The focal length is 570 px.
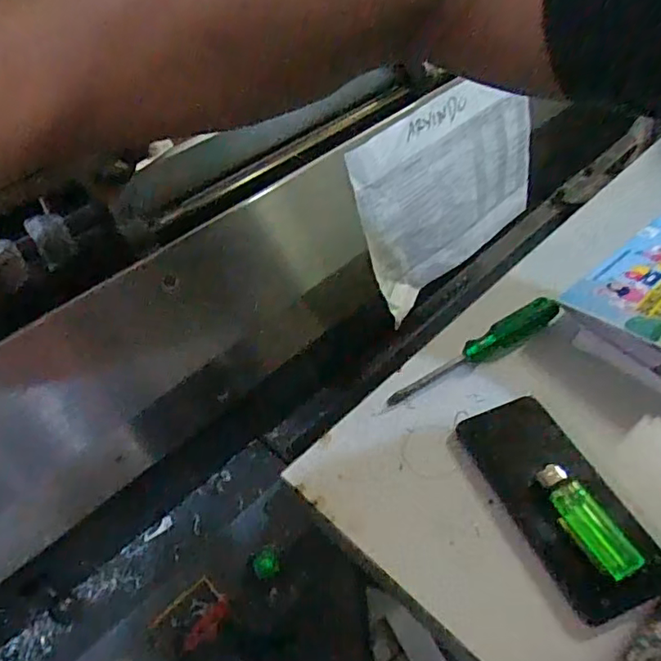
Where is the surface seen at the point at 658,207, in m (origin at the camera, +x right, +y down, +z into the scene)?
(0.375, -0.141, 0.654)

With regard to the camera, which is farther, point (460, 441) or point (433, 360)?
point (433, 360)

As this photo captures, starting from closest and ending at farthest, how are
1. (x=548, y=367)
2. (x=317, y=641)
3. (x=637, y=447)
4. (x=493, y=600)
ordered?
(x=493, y=600) → (x=637, y=447) → (x=548, y=367) → (x=317, y=641)

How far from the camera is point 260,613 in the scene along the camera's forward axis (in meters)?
0.545

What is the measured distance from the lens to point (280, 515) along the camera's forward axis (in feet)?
1.892

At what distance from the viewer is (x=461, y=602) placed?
1.227 feet

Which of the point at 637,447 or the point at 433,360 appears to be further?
the point at 433,360

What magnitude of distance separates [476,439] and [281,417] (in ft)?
0.840

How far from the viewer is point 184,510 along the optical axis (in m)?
0.572

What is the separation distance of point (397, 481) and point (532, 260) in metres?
0.288

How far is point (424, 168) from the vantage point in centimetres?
59.2

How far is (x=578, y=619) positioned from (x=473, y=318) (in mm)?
268

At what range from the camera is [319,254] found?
1.739 feet

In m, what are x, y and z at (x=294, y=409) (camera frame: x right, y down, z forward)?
(-0.041, 0.089, 0.643)

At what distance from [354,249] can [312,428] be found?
206 mm

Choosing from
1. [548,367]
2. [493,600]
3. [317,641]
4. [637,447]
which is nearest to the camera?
[493,600]

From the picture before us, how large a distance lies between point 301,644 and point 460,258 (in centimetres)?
45.9

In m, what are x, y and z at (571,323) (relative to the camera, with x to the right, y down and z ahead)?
(0.216, -0.006, 0.511)

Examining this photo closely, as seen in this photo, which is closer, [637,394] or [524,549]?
[524,549]

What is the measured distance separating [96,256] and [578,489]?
381 mm

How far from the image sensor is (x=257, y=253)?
19.18 inches

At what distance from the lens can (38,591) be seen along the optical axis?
511mm

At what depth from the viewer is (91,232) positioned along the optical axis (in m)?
0.410
